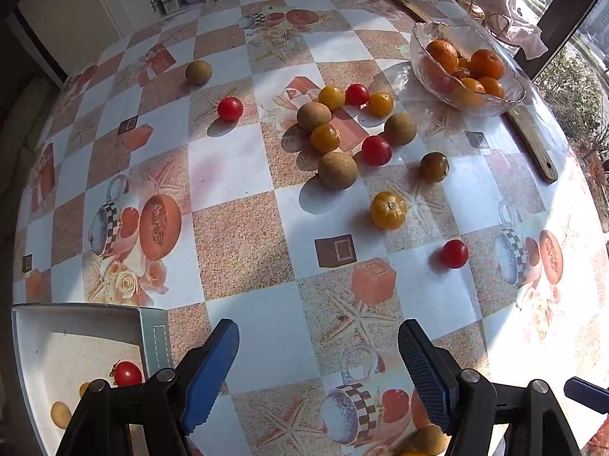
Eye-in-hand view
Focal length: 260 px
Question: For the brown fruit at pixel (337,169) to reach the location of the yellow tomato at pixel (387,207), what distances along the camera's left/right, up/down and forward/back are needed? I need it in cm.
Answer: Right 3.0 centimetres, down 2.6 centimetres, back 0.6 centimetres

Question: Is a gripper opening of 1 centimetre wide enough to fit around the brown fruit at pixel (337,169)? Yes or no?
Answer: No

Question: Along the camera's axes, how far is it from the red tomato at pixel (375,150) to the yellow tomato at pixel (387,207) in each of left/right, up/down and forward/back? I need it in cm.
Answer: Right 0.2 centimetres, down 4.4 centimetres, back 1.5 centimetres

